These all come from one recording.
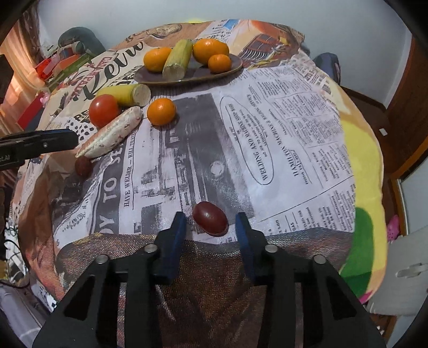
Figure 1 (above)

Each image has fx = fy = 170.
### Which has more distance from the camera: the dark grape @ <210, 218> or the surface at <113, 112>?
the surface at <113, 112>

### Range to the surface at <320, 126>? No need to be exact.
about 6 inches

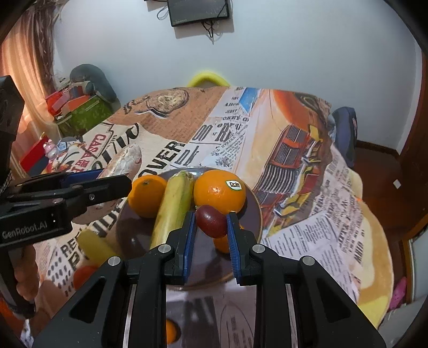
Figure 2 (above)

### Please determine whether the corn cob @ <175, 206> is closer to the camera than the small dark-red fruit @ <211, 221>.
no

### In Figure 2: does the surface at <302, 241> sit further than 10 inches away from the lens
no

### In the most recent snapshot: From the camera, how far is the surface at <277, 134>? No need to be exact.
about 12 inches

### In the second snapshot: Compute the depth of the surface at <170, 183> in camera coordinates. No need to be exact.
about 8 inches

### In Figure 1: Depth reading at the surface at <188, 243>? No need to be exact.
about 5 inches

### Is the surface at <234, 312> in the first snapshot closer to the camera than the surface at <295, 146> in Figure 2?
yes

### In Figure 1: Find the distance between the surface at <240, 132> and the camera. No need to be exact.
about 6 inches

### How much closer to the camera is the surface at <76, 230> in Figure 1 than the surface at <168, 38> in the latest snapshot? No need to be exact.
30 inches

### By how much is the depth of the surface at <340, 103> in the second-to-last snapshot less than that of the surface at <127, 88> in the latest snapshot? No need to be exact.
40 inches

